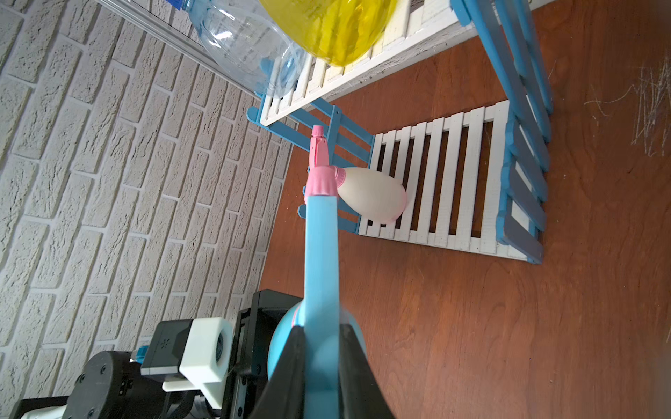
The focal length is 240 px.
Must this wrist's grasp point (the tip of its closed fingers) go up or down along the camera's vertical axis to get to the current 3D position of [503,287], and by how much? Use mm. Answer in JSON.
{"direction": "down", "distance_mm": 50}

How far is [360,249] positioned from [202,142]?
1.912ft

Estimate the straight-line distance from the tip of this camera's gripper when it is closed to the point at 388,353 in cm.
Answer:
38.3

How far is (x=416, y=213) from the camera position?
425 mm

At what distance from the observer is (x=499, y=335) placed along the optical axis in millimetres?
302

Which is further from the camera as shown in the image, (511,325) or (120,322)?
(120,322)

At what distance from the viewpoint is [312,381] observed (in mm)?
79

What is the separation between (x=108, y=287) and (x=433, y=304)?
774 millimetres

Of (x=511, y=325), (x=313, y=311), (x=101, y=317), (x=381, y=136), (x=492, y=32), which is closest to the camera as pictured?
(x=313, y=311)

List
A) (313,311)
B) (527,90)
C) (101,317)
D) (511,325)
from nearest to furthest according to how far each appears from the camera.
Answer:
(313,311)
(527,90)
(511,325)
(101,317)

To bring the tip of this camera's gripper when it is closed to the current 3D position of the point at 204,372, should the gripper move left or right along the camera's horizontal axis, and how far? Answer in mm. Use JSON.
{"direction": "left", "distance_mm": 83}

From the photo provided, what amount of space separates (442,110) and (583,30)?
0.185 meters

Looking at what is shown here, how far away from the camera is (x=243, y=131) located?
2.697ft

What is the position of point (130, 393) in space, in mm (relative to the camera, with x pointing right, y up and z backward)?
(-160, -146, -195)

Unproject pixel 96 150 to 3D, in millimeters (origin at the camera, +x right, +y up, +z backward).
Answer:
(-572, 129, -592)

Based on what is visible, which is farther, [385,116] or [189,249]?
[189,249]

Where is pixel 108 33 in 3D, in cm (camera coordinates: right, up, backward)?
(-55.0, 41.2, -60.1)

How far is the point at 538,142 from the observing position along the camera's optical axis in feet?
0.888

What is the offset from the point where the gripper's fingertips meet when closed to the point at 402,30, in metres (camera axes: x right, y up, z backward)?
(0.054, 0.165, -0.069)

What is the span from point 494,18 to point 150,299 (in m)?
0.875

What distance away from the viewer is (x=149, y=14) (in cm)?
62.8

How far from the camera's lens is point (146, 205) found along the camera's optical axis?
0.658 m

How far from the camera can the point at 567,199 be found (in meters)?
0.285

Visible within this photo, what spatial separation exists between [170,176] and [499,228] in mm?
781

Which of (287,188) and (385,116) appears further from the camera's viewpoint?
(287,188)

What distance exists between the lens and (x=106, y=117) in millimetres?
602

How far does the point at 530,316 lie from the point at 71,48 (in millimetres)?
1016
